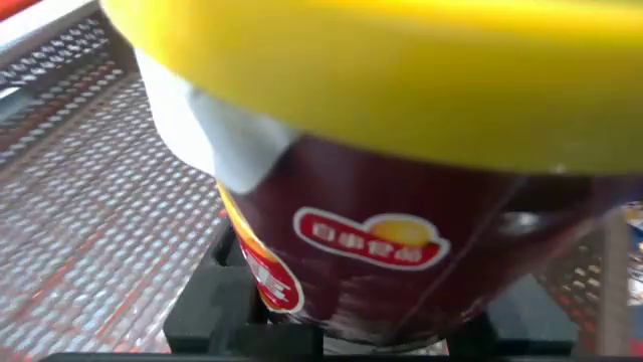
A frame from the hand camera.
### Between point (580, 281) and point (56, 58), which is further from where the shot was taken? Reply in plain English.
Comparing point (56, 58) with point (580, 281), the object at greater depth is point (56, 58).

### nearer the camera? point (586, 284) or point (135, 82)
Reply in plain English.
Of point (586, 284) and point (135, 82), the shallower in depth is point (586, 284).

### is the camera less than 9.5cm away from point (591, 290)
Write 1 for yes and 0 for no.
0

